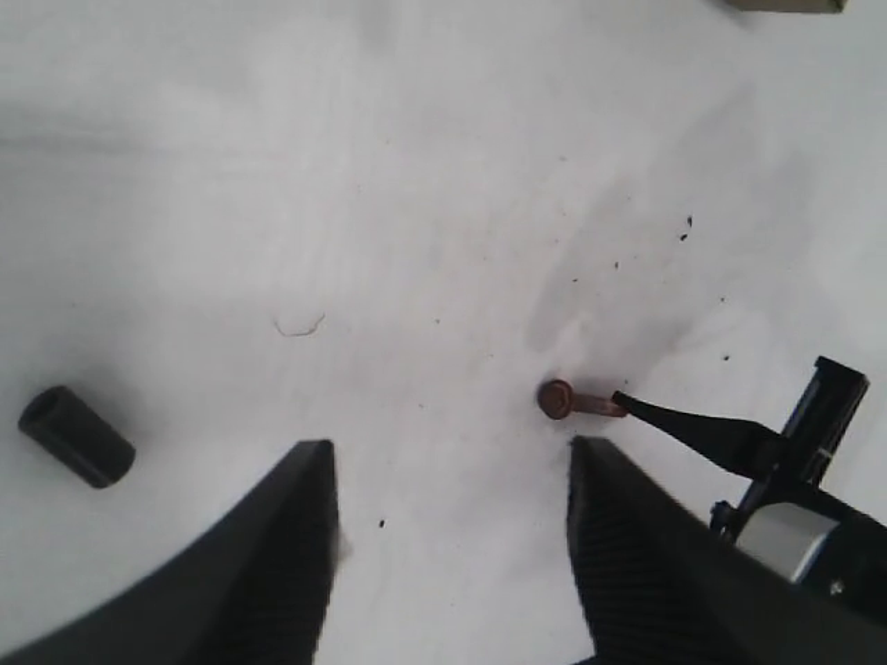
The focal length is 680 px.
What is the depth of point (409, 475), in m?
0.34
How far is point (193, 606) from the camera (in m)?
0.07
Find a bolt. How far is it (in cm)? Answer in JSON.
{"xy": [568, 399], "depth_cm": 36.2}
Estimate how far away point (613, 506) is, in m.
0.09
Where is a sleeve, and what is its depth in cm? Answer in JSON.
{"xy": [76, 437], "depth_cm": 22.6}
